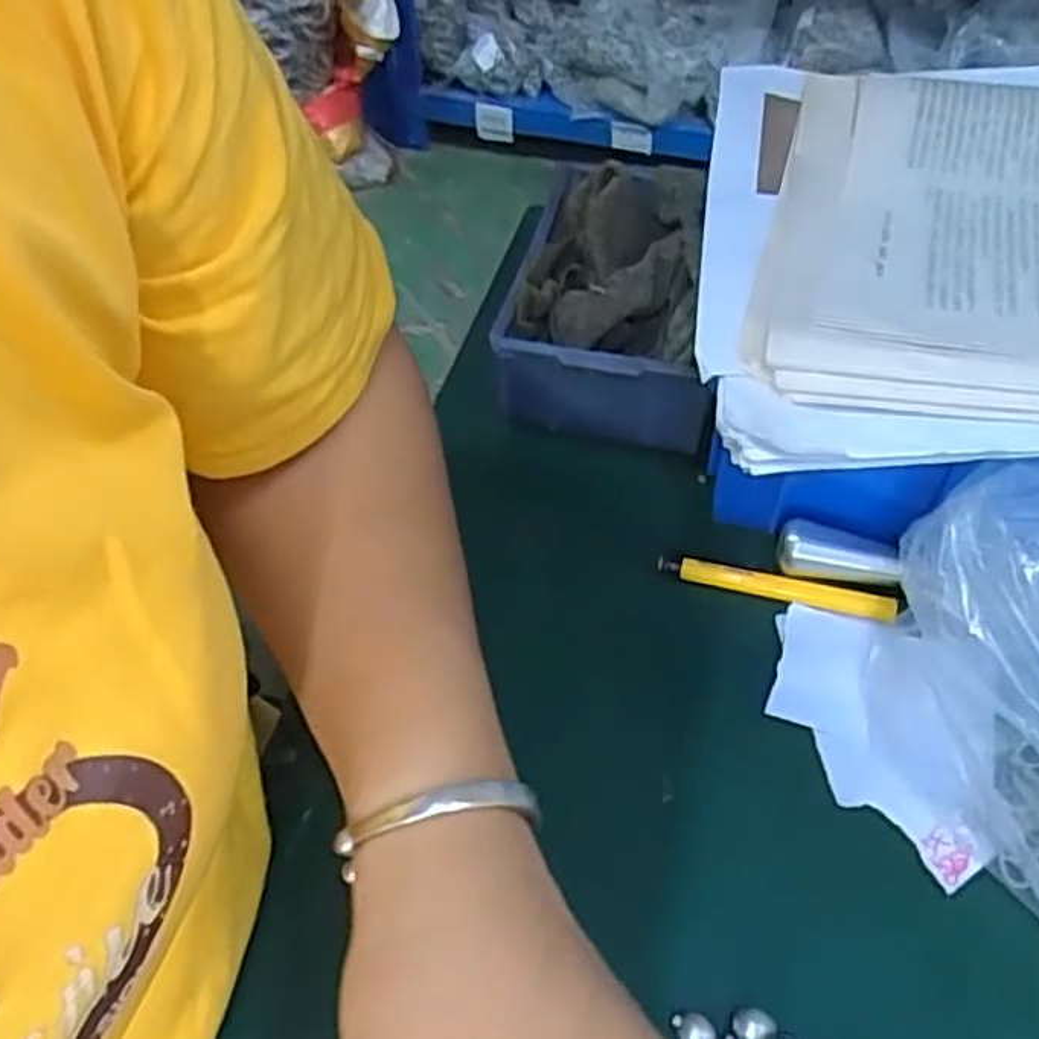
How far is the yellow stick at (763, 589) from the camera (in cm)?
35.2
